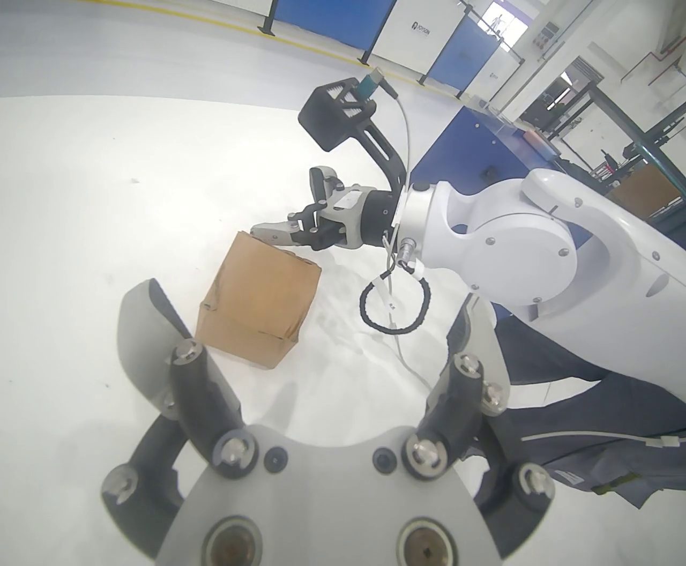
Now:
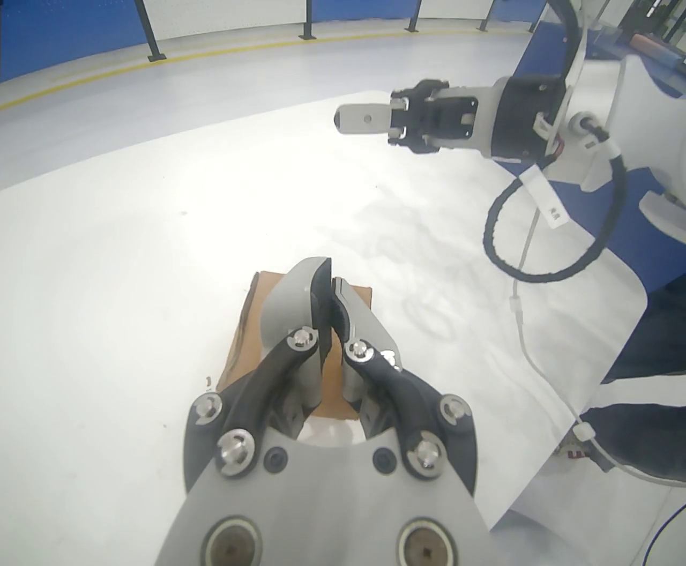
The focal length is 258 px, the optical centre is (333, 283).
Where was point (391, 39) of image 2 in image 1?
[343, 63]
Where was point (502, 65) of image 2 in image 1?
[431, 123]
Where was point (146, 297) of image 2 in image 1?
[89, 259]
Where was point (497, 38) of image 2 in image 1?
[430, 95]
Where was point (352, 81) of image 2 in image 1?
[302, 90]
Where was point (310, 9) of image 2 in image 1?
[275, 5]
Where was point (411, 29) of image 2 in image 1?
[363, 61]
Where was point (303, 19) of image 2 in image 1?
[266, 13]
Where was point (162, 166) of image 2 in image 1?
[113, 127]
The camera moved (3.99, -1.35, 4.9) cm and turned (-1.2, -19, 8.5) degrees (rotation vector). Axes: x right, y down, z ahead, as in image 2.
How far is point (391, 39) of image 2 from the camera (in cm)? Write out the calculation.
In image 1: (343, 63)
Lens distortion: too large to triangulate
Estimated depth ≈ 274.3 cm
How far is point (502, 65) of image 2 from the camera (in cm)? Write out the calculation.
In image 1: (431, 123)
Lens distortion: too large to triangulate
Estimated depth ≈ 265.6 cm
